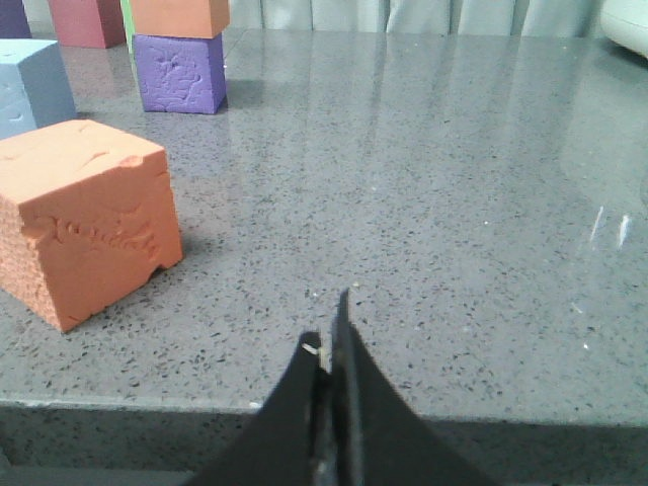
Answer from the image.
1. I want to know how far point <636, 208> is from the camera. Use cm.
30.1 cm
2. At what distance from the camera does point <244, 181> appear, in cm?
31.6 cm
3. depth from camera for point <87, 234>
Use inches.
7.7 in
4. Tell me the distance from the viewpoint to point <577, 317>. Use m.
0.219 m
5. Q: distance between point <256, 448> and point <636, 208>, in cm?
30.7 cm
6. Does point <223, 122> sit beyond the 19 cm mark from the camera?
yes
